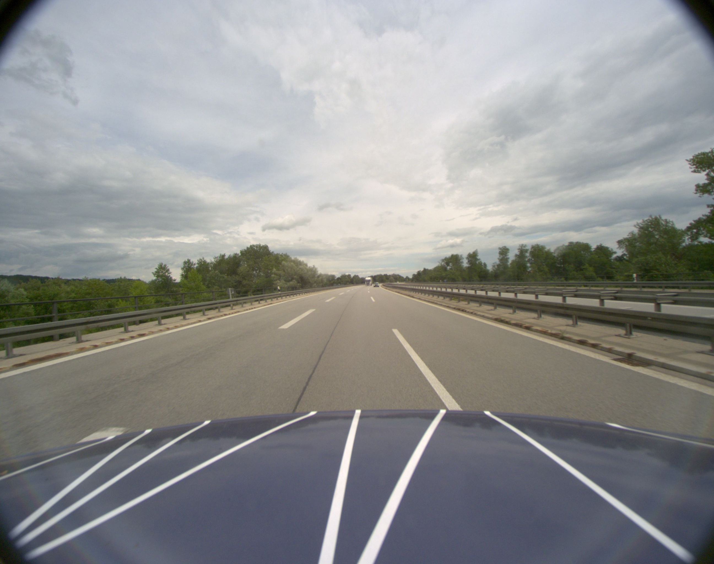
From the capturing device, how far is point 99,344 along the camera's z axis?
702 centimetres

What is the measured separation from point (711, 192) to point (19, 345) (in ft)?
212

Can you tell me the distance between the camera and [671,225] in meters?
35.4

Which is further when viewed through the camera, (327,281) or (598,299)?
(327,281)

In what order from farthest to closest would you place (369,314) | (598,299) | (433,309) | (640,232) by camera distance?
(640,232), (433,309), (369,314), (598,299)

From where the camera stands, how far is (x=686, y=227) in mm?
36803

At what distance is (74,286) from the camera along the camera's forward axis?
56778mm

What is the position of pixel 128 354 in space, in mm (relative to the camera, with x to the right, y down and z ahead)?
(-5707, 1713, 6223)

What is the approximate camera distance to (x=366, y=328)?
891cm

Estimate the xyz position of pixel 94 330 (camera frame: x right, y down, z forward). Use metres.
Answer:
(-7.10, 1.24, 6.75)

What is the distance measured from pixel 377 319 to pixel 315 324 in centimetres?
267

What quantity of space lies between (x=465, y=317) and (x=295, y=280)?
4984 cm

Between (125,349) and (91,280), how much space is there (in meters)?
75.7

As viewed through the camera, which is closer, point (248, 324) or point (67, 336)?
point (67, 336)

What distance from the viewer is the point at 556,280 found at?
27.2 metres

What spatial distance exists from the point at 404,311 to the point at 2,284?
43.2m

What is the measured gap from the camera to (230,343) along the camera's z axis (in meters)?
7.03

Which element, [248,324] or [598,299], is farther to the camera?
[248,324]

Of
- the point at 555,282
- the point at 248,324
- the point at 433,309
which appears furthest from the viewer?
the point at 555,282

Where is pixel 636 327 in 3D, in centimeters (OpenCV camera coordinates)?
(547, 85, 493)

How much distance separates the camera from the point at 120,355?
6.13 meters

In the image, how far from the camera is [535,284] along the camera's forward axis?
94.1ft

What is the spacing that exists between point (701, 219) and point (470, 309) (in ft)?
156
